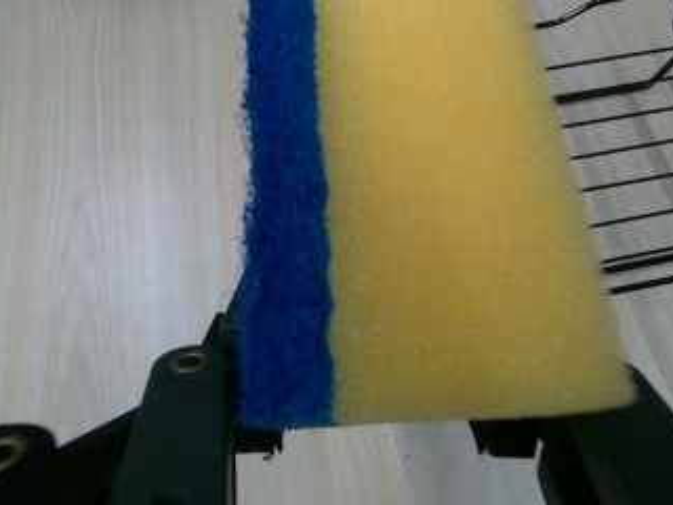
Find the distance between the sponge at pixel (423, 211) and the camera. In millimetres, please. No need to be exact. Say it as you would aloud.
sixty-four millimetres
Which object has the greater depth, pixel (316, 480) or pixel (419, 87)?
pixel (316, 480)
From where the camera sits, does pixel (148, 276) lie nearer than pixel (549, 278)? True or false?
false
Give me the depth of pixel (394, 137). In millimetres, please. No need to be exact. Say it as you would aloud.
sixty-seven millimetres
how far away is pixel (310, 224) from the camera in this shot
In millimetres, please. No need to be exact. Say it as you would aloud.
sixty-three millimetres
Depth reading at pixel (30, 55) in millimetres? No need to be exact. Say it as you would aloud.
two hundred eighty-seven millimetres
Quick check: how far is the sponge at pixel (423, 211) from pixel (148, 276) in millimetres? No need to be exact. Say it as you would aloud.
two hundred eleven millimetres
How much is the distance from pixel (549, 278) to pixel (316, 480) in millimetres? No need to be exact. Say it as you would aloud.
one hundred eighty-four millimetres
